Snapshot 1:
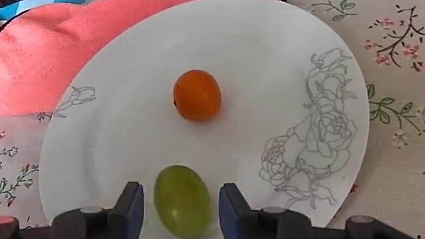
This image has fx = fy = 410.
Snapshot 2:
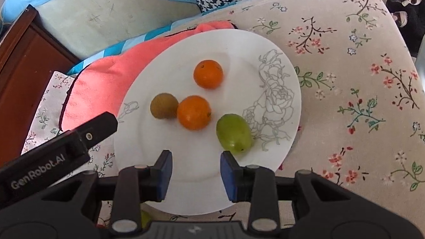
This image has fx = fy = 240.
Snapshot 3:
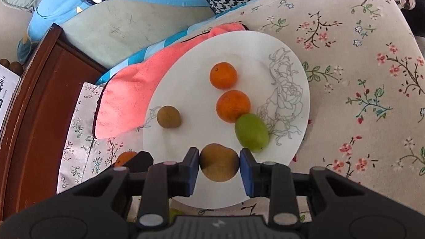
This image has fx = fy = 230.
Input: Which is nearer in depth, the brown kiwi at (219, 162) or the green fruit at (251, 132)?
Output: The brown kiwi
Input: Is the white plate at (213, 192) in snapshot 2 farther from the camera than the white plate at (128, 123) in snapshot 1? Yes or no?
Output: No
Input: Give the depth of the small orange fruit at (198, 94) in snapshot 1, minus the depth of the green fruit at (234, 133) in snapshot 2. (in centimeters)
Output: 5.4 centimeters
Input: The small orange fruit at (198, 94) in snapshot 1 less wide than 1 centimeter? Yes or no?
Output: No
